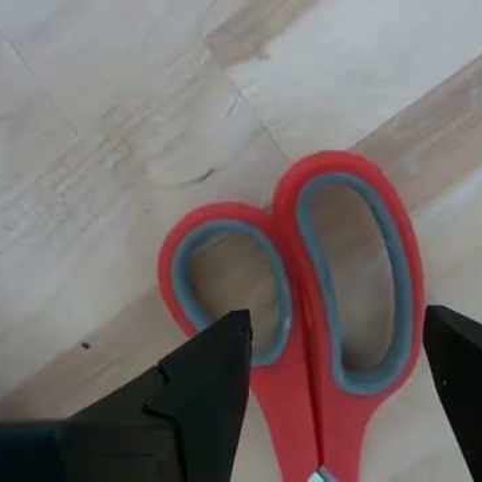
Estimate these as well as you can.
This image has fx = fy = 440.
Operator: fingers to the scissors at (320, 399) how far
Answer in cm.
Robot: about 2.8 cm
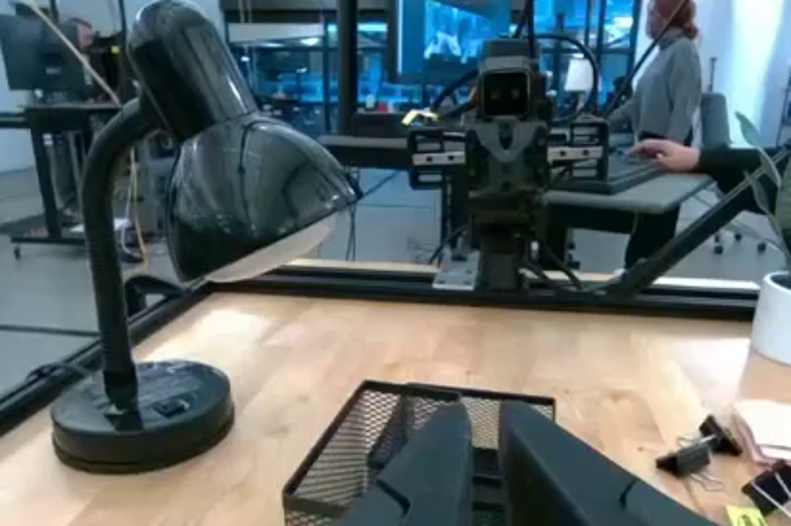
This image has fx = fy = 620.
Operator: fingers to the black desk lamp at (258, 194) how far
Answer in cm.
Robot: about 26.9 cm
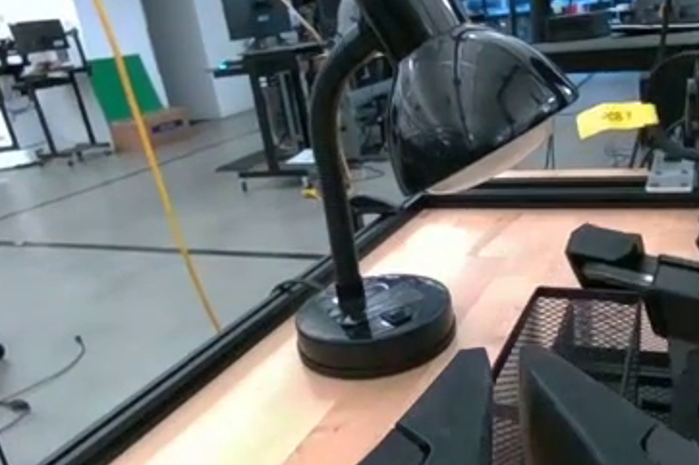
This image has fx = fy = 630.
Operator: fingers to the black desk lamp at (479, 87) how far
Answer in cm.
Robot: about 25.6 cm
